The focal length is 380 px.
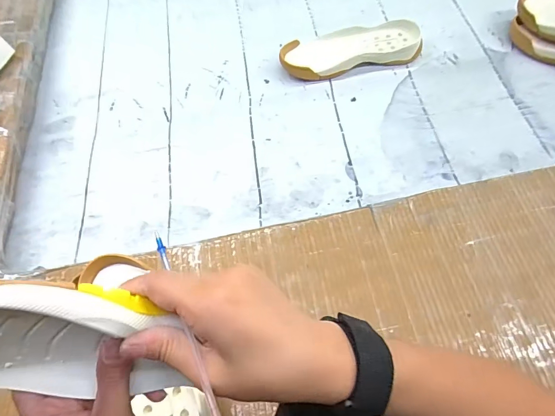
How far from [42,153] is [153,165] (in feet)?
0.640

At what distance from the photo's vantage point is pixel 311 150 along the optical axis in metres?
0.552

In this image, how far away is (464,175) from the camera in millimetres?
510

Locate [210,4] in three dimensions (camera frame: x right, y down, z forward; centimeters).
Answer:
(-13.5, -40.6, 75.1)

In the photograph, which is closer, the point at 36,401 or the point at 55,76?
the point at 36,401

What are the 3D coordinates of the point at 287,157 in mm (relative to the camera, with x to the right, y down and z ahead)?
(15, -73, 550)

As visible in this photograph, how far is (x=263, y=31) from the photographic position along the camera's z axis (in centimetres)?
69.6

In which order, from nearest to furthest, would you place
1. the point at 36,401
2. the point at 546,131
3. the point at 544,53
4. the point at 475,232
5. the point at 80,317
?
the point at 80,317 < the point at 36,401 < the point at 475,232 < the point at 546,131 < the point at 544,53

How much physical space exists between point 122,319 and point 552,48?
0.736 metres

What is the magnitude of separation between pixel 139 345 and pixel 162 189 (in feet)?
1.202

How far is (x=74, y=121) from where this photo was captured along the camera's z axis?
634mm

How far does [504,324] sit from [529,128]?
31.3 cm

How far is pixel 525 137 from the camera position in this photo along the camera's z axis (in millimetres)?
538

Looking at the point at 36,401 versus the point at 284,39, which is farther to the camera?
the point at 284,39

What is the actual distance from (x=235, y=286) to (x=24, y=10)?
78.1 cm

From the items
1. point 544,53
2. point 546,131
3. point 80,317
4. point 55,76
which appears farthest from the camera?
point 55,76

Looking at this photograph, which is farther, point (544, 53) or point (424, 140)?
point (544, 53)

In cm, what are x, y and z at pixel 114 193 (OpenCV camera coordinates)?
(-23.9, -2.1, 55.1)

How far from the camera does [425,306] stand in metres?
0.399

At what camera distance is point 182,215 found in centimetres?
52.0

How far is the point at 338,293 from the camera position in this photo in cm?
41.4

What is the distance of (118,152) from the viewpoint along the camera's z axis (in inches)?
23.13

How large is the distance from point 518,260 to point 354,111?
0.995ft
